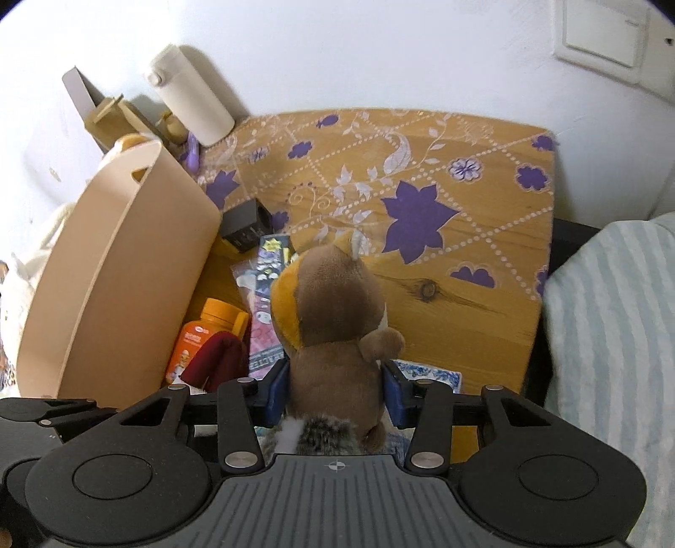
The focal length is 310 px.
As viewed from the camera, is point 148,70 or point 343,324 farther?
point 148,70

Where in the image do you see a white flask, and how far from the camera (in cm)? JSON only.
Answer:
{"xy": [190, 97], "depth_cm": 34.2}

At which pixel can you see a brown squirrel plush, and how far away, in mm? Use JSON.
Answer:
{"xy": [338, 321], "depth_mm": 127}

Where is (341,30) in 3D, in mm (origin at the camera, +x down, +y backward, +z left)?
(-256, -222, -8)

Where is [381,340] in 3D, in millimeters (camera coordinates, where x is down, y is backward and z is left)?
(19, -121, -19)

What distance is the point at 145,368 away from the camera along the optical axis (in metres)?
0.234

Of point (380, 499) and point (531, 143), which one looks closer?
point (380, 499)

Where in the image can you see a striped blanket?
[612,337]

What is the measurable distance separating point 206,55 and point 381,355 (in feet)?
1.321

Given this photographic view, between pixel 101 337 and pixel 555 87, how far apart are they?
44.3 cm

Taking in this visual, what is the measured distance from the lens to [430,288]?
204mm

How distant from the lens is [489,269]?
19.3 cm

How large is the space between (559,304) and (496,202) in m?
0.091

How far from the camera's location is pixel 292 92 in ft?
1.046

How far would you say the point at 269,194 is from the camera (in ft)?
0.987

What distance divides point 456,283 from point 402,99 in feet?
0.709

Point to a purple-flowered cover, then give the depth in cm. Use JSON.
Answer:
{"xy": [422, 198], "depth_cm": 23.4}

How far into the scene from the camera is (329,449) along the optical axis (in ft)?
0.301

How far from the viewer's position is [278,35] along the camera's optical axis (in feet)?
0.798

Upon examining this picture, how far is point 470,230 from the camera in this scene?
208 millimetres
